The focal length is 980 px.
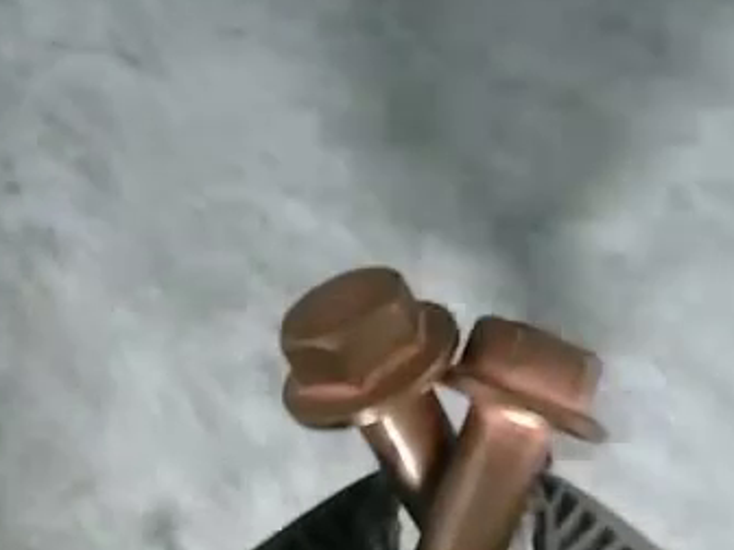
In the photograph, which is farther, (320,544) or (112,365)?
(112,365)

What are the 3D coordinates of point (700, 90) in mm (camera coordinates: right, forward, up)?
(44, 131, 25)

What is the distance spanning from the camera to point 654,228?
13.9 centimetres

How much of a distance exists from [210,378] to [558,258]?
0.059 metres

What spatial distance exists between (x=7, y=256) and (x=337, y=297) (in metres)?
0.067

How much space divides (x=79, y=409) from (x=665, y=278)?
3.78 inches

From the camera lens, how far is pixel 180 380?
16.1 cm

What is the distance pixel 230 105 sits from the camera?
14.1cm

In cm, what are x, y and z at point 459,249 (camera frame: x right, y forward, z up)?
(1.4, 14.5, 0.4)

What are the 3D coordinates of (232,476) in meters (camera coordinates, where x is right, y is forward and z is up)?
(-0.023, 0.167, -0.034)

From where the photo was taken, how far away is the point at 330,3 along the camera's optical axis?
0.133 metres

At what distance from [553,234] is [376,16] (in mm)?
39

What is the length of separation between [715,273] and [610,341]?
18 millimetres

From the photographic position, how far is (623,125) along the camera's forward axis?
5.28 inches

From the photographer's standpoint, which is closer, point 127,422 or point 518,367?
point 518,367

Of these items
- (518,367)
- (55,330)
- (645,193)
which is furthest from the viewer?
(55,330)

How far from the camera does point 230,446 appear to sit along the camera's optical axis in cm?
16.5

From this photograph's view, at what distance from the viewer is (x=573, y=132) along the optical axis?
0.135 metres

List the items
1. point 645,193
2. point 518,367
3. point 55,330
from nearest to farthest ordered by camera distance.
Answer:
point 518,367 → point 645,193 → point 55,330

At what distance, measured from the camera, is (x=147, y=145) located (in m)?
0.145

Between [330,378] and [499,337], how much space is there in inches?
0.77

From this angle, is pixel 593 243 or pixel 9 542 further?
pixel 9 542

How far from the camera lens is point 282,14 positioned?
0.443ft
